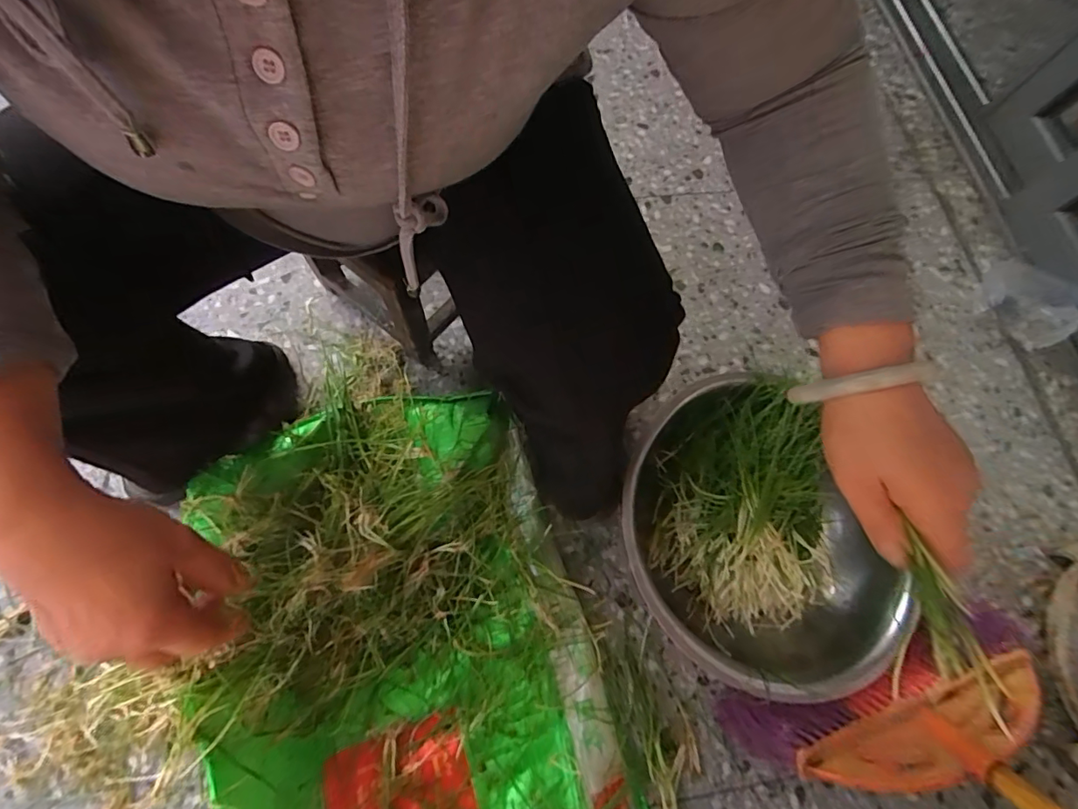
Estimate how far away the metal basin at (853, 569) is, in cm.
59.4
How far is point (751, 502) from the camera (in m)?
0.56
